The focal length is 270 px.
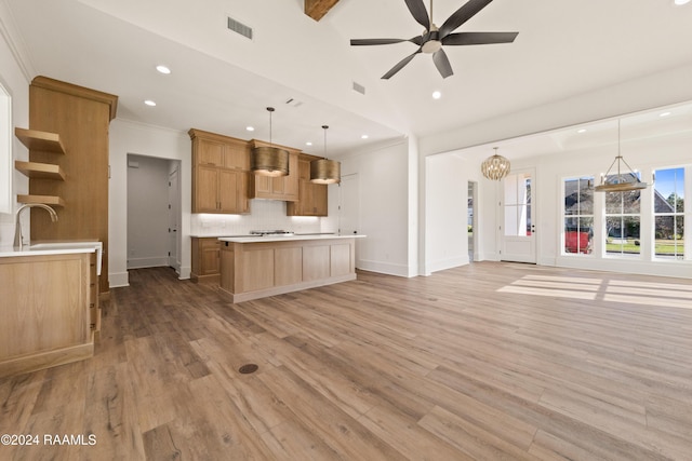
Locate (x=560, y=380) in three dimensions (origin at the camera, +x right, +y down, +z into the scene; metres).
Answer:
(1.55, 1.08, 1.93)

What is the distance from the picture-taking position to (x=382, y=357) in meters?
2.28

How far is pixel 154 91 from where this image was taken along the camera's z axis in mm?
3885

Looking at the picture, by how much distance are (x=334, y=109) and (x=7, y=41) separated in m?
3.71

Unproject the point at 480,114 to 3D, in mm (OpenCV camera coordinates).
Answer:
(2444, -2101, 4848)

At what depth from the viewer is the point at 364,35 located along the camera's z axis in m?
4.12

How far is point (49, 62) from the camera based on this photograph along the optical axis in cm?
321

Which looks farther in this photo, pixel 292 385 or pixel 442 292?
pixel 442 292

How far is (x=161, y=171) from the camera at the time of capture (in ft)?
24.0

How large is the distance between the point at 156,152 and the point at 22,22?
283 cm

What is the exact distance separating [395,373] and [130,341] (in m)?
2.51

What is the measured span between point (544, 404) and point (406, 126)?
517cm

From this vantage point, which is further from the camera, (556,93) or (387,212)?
(387,212)

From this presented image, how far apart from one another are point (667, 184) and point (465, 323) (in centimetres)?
677

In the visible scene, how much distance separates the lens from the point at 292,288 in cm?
454

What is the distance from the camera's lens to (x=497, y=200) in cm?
834

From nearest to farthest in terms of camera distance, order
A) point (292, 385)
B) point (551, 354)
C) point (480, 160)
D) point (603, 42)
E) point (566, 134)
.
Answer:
point (292, 385) < point (551, 354) < point (603, 42) < point (566, 134) < point (480, 160)

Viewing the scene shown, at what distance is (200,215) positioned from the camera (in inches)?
231

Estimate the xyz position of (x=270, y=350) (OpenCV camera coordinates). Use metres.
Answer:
(-0.68, 1.08, 2.41)

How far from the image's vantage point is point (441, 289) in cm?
467

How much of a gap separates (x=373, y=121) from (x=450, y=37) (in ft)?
8.40

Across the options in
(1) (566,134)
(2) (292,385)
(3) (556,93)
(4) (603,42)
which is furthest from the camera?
(1) (566,134)

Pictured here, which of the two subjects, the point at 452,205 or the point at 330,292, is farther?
the point at 452,205
